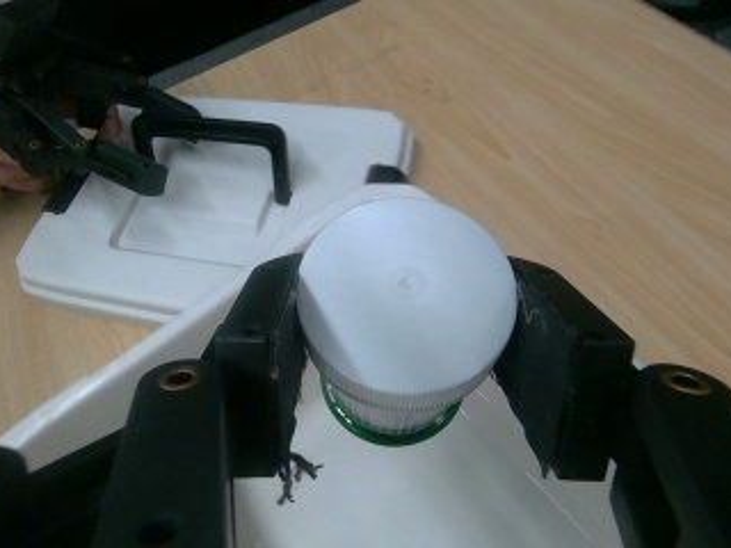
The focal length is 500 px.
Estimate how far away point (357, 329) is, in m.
0.09
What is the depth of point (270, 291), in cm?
8.7
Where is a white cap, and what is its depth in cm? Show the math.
Position in the image: (407, 281)
Opposite edges: (327, 380), (480, 227)
Size in pixels = sqrt((480 - 327)**2 + (380 - 227)**2) = 216 px
True size ~ 4.1 cm
Depth = focal length * true size / size in pixels = 500 * 4.1 / 216 = 9.5 cm
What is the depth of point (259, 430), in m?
0.08
